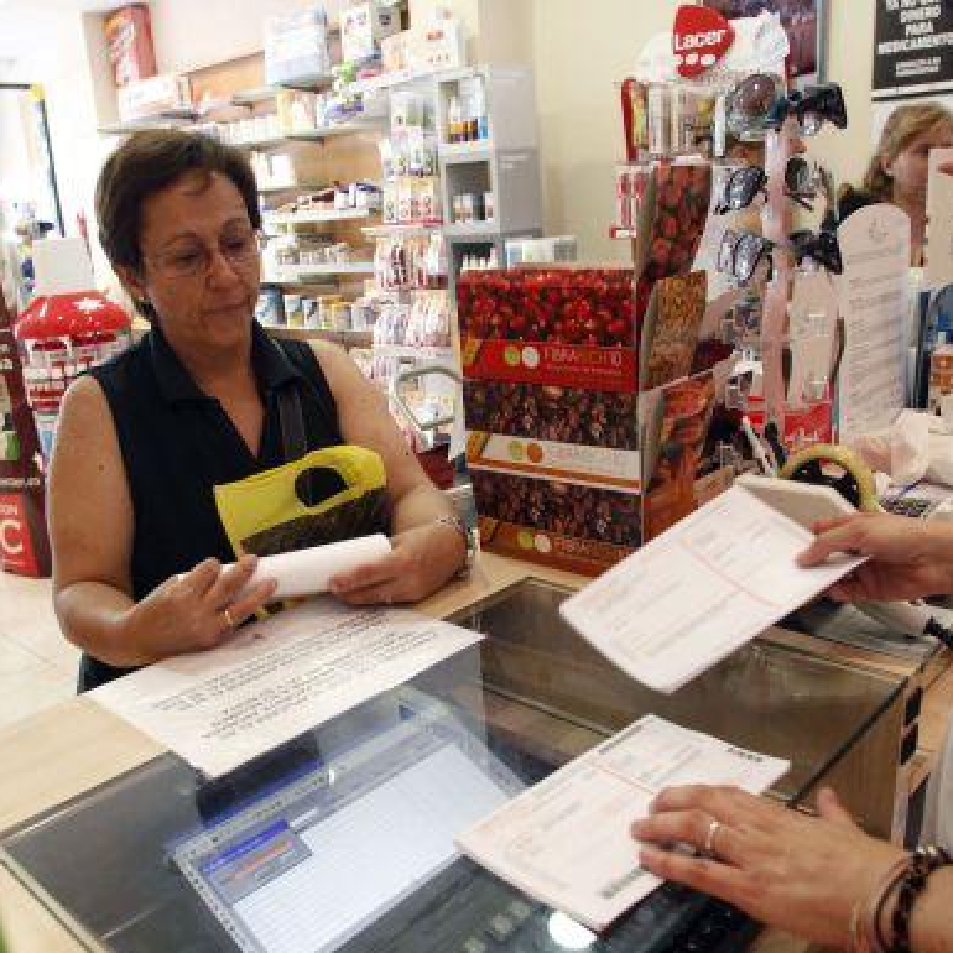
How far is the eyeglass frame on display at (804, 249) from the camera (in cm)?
196.3
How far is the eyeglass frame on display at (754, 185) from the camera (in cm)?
196.5
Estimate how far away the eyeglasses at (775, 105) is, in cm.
200.4
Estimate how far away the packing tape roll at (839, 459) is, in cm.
133.3
